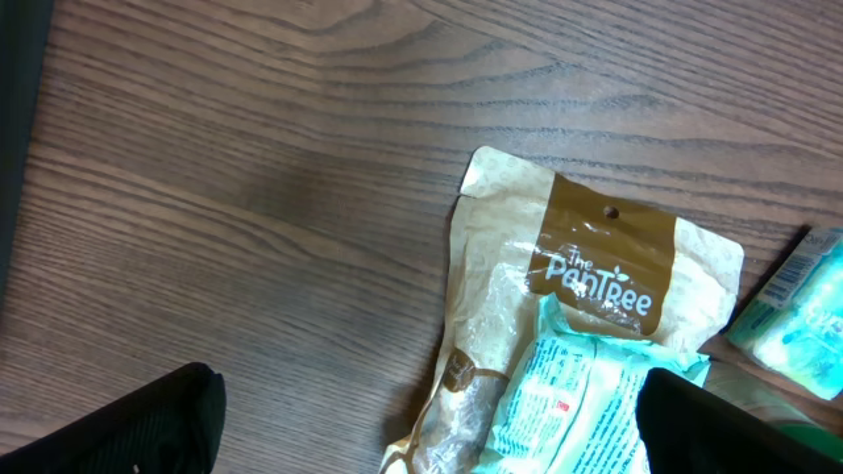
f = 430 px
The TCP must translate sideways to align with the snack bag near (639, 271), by four inches to the right.
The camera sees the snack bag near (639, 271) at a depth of eight inches.
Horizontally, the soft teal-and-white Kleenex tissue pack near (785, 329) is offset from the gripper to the right.
